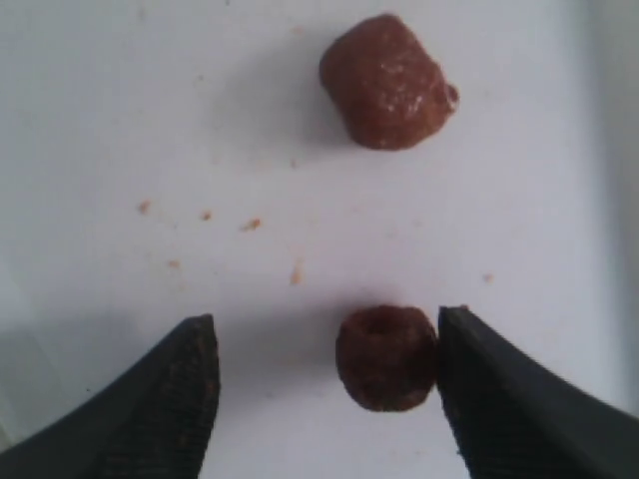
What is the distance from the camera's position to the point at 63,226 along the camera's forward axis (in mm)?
133

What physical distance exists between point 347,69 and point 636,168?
0.07 m

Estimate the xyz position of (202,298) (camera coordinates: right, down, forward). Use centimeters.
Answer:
(-3.2, 2.3, 13.7)

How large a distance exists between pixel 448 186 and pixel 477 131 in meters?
0.01

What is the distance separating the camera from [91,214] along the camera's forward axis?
0.13 meters

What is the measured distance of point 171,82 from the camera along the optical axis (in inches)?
4.77

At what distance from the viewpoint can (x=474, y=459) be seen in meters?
0.10

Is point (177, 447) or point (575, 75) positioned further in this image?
point (575, 75)

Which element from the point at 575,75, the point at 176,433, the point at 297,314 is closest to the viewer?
the point at 176,433

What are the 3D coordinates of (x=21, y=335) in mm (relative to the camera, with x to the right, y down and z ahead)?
(-84, 34, 141)

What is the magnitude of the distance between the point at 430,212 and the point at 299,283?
0.04m

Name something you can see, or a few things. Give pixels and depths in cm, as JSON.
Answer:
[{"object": "tray", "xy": [250, 225], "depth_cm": 13.0}]

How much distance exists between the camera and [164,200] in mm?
130

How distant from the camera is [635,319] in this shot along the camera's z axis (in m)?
0.13

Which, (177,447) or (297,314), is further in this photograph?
(297,314)

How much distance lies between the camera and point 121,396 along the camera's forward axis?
8.2cm

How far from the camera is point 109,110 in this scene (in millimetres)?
124
